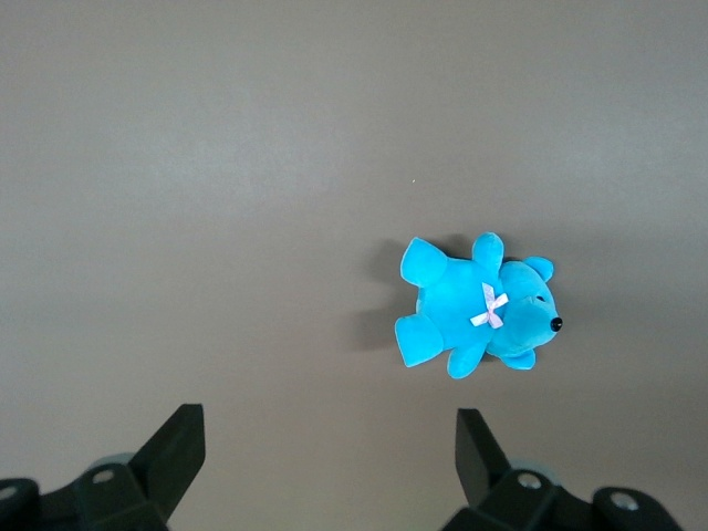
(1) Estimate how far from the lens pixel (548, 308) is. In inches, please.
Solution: 19.3 in, roughly.
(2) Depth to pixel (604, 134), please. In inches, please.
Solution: The camera is 19.7 in from pixel (604, 134).
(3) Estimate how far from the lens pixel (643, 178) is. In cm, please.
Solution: Approximately 50.7 cm.
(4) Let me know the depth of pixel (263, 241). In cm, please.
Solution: 54.7 cm from the camera.
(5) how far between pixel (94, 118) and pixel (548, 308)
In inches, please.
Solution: Looks like 23.5 in.
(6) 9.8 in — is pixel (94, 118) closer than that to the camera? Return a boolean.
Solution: false
